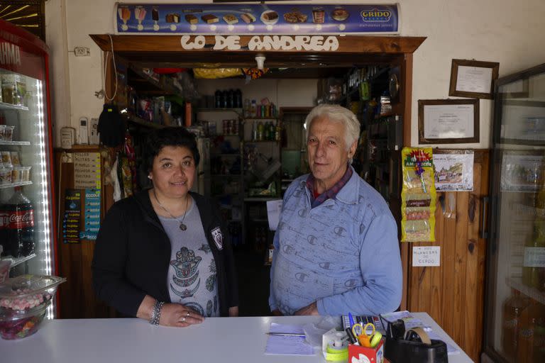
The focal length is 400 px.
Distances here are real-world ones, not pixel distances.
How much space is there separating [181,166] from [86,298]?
5.24 feet

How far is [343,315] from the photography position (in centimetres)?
169

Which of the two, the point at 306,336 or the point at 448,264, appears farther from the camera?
the point at 448,264

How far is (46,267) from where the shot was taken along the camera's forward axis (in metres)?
2.69

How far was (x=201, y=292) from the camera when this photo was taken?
1898mm

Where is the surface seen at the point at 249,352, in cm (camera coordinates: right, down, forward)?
(-8, 61, 142)

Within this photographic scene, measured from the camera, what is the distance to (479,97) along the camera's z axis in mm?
2936

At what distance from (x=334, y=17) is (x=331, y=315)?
6.61 feet

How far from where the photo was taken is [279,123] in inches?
292

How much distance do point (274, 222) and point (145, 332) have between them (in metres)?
1.45

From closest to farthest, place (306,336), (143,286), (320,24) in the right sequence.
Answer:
(306,336) → (143,286) → (320,24)

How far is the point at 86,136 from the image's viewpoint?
9.37ft

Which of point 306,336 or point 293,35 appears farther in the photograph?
point 293,35

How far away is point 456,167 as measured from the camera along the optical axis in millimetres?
2943

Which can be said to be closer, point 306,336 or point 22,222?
point 306,336

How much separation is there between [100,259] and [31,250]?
3.92 ft

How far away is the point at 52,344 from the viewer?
4.87 feet

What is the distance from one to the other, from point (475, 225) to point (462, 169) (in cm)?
44

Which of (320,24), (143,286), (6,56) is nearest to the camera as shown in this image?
(143,286)

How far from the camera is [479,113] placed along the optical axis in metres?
2.94

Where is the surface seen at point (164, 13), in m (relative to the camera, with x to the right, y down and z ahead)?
(-0.74, -1.16, 2.75)

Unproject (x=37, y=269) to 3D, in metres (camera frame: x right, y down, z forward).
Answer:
(-1.60, 0.60, 2.72)

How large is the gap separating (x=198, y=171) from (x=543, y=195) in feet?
13.7
